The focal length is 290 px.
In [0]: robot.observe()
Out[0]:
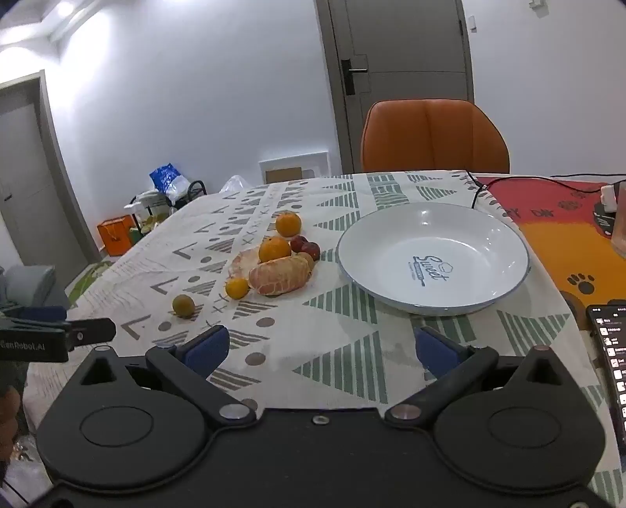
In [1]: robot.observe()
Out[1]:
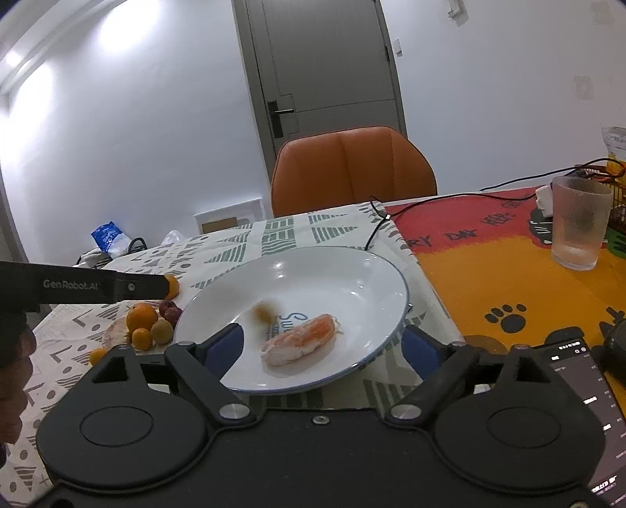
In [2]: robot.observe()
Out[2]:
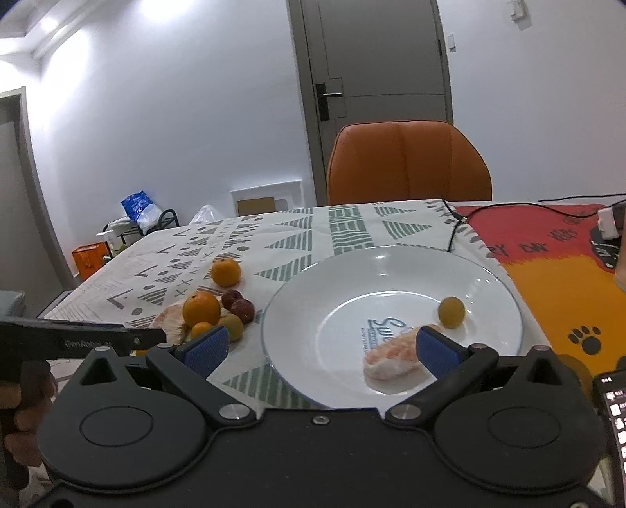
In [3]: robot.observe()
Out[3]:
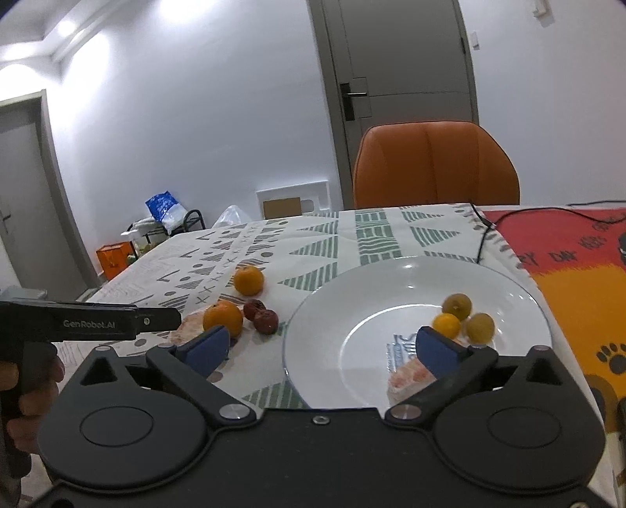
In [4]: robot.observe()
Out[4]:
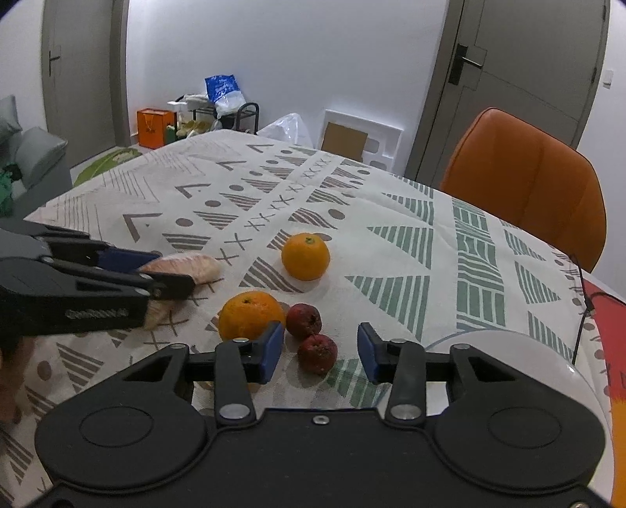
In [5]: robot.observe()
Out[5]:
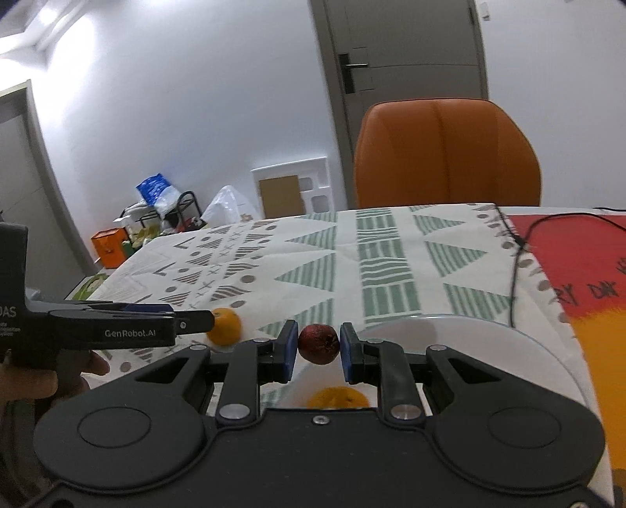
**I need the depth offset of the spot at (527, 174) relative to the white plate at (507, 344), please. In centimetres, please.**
around 37.6 centimetres

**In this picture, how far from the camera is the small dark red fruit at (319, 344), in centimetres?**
around 12.0 centimetres

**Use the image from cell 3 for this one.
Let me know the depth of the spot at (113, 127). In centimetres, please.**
around 169.3 centimetres

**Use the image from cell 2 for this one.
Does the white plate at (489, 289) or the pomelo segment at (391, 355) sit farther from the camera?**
the white plate

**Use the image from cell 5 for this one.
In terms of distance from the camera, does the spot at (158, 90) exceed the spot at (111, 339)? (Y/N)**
Y

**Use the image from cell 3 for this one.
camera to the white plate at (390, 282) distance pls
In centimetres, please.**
around 28.2 centimetres

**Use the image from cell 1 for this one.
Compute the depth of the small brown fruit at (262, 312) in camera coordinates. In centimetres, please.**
around 28.9 centimetres

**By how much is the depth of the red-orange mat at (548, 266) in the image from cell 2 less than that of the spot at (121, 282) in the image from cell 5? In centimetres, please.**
12.5 centimetres

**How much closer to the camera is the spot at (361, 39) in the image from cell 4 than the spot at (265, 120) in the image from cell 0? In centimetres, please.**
46.1 centimetres

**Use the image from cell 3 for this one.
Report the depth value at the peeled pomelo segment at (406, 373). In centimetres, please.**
around 18.6 centimetres

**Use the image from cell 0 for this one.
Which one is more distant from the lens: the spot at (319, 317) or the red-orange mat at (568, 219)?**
the red-orange mat at (568, 219)

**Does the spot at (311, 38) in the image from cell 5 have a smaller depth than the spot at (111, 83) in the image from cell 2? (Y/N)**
Y

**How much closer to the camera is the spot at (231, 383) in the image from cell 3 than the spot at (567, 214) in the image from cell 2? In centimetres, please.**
20.0 centimetres

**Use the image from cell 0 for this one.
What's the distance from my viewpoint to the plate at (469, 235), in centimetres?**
around 32.7 centimetres

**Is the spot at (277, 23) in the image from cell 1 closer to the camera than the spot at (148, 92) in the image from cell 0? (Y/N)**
Y

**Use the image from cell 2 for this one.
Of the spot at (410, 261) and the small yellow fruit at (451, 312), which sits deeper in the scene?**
the spot at (410, 261)

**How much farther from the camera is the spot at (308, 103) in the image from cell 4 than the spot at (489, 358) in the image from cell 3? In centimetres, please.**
148.7 centimetres

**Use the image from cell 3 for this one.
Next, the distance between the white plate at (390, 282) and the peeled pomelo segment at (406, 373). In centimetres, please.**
around 11.2 centimetres

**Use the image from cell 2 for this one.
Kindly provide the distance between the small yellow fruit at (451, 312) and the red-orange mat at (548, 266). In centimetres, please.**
around 20.7 centimetres

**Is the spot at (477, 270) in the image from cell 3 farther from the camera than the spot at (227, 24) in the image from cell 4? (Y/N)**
N

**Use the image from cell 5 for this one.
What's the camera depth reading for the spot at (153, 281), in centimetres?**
around 40.3 centimetres

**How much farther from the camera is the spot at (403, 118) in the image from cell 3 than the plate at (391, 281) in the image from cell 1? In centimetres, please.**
123.9 centimetres

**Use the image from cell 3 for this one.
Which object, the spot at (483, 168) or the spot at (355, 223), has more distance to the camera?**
the spot at (483, 168)

